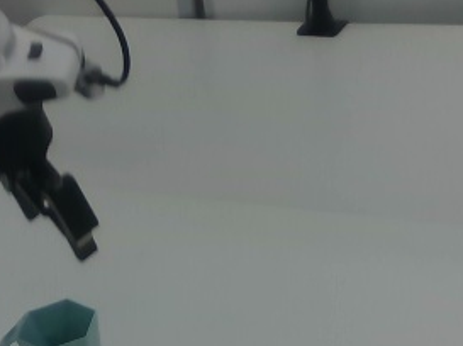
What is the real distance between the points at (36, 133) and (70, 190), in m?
0.055
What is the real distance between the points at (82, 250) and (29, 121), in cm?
13.2
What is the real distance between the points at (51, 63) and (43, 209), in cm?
14.4
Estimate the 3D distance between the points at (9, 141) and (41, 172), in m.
0.046
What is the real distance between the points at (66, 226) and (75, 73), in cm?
13.5
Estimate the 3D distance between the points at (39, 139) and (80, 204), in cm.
6.4
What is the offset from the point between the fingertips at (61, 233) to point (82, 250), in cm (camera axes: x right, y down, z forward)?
2.3, 1.6, -5.2
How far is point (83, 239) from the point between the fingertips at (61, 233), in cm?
6.2
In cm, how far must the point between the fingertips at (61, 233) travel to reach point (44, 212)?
7.8
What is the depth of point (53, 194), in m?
0.853
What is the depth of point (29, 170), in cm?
86.7
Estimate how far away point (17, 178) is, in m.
0.890
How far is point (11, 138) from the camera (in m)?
0.842
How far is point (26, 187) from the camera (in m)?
0.891
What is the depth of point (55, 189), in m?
0.853
